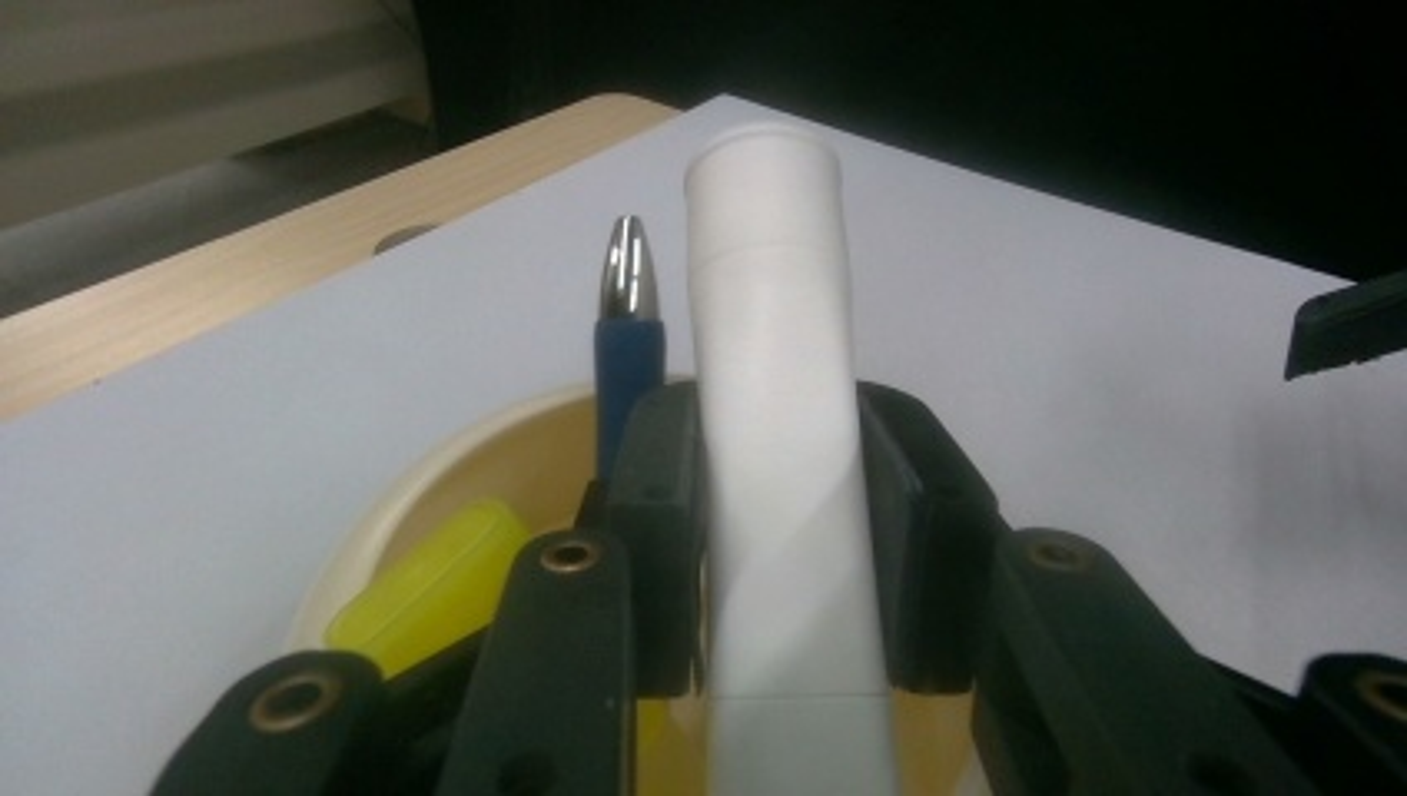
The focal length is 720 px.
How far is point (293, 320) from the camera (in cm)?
28.5
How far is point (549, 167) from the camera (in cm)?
45.3
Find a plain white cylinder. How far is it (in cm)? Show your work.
Pixel: (778, 542)
Endpoints: (708, 464), (857, 457)
Size in the image = sqrt((857 - 708)^2 + (464 - 457)^2) = 149 px
Physical size ≈ 1.8 cm
Distance = focal length * physical size / size in the image = 720 * 1.8 / 149 = 8.7 cm
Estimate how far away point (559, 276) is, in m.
0.321
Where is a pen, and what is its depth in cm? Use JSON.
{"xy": [628, 326], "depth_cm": 9.2}
